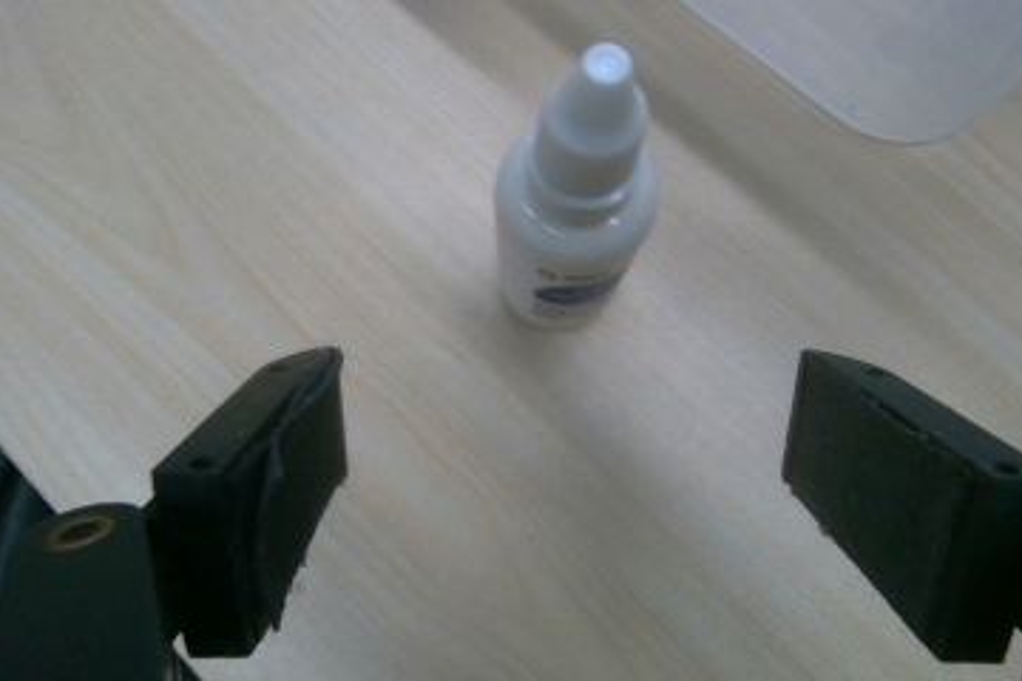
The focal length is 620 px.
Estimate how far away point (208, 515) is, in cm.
6.3
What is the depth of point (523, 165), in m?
0.107
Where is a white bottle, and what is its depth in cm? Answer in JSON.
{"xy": [577, 185], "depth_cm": 9.8}
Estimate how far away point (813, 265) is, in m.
0.164
